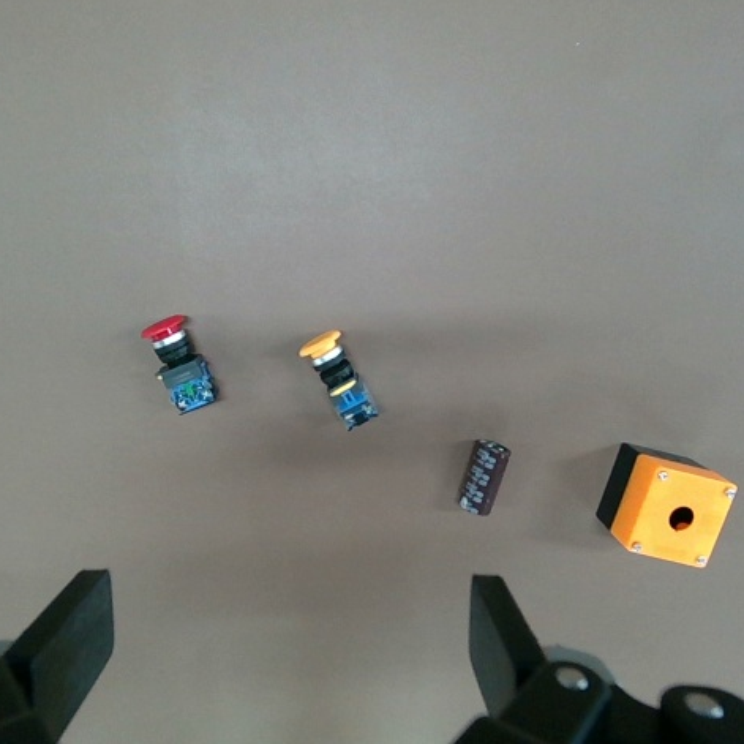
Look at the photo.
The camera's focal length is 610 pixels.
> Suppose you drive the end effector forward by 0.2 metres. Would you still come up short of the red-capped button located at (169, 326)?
Yes
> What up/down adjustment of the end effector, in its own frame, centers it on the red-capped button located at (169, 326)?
The gripper's vertical error to the red-capped button located at (169, 326), expressed in its own frame, is 0.054 metres up.
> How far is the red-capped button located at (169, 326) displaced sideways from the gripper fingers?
0.122 metres left to line up with the red-capped button located at (169, 326).
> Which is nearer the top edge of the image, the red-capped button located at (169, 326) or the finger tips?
The red-capped button located at (169, 326) is nearer the top of the image than the finger tips.
